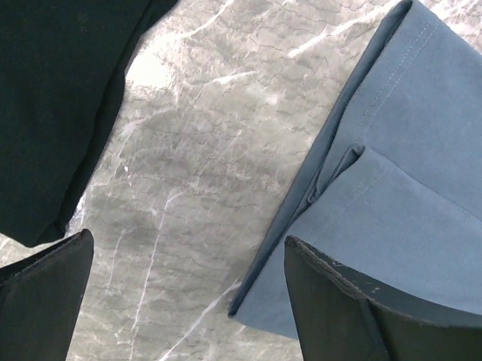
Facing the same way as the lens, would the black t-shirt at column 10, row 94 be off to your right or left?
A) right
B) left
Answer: B
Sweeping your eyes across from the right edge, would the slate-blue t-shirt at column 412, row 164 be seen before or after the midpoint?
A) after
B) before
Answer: B
